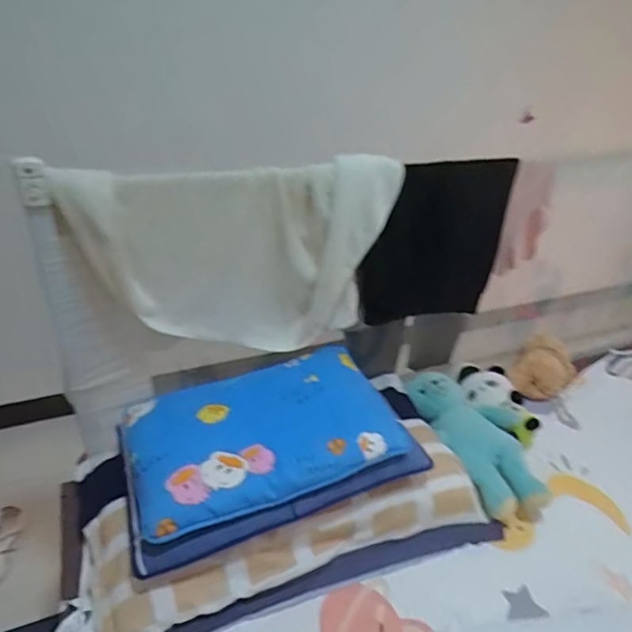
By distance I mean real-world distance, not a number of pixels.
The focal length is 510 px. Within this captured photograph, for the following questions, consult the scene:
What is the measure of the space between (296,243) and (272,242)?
0.04 m

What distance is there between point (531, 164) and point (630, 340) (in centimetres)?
85.9

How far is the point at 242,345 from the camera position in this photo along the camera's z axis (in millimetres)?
1038

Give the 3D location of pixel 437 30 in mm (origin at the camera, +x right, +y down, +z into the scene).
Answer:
(219, -514, 923)

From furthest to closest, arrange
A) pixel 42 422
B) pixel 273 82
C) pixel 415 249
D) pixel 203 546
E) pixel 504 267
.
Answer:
pixel 42 422, pixel 504 267, pixel 415 249, pixel 203 546, pixel 273 82

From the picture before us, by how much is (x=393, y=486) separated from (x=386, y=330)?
348 millimetres

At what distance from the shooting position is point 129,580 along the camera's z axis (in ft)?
2.66

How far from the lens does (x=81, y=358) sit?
93.7 cm

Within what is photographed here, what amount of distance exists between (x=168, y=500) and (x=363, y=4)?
78.7cm

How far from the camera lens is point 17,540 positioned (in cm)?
143.1

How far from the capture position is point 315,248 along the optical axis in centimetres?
95.2

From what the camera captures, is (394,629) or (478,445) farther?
(478,445)

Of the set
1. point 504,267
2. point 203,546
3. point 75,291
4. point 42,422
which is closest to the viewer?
point 203,546

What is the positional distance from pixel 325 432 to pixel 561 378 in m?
0.74

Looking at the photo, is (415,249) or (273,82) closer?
(273,82)

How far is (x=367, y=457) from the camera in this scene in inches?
34.52

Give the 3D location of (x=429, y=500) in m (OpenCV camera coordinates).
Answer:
(0.214, 0.346, 0.963)

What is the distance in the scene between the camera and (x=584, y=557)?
3.084 ft

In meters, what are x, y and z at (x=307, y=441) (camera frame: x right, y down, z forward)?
(-0.014, 0.215, 0.878)

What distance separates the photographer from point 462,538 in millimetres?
974

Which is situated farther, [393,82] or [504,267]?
[504,267]

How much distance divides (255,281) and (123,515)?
474mm

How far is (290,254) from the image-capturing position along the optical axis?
3.145 feet
